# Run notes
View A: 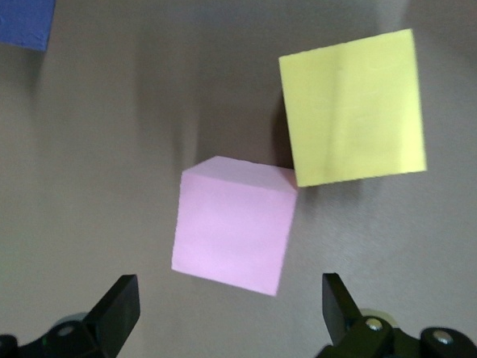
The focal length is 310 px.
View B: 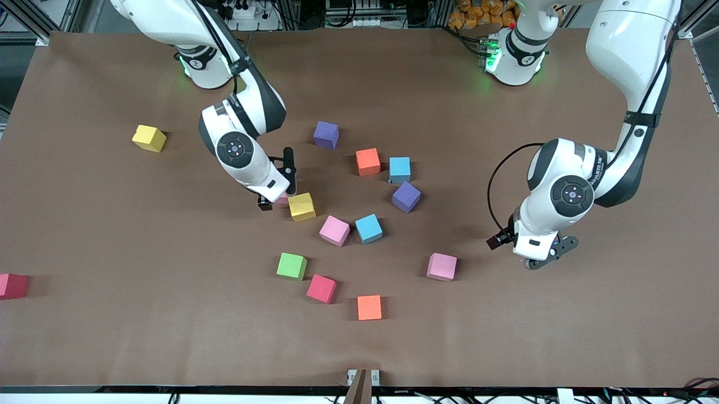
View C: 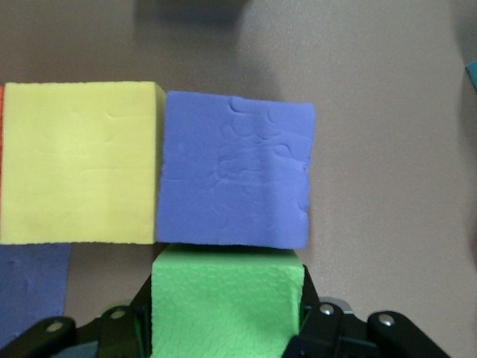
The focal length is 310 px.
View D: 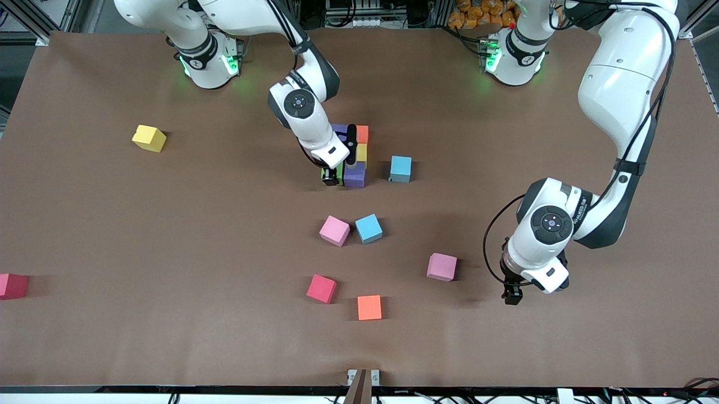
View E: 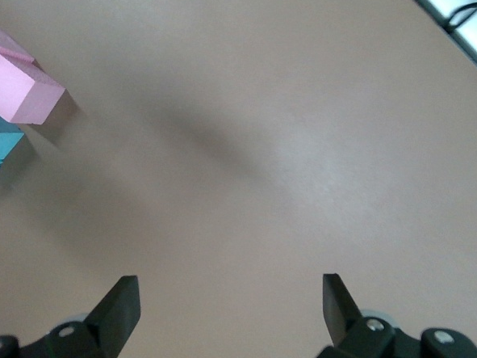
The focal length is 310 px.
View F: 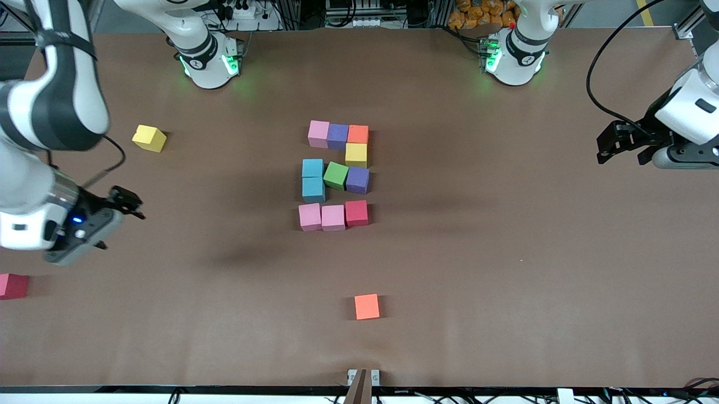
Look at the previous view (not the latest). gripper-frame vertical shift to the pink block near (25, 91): 123 mm up
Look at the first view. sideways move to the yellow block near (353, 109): 57 mm to the right
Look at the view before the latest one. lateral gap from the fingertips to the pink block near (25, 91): 260 mm to the left
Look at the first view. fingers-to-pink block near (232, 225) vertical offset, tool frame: 29 mm up
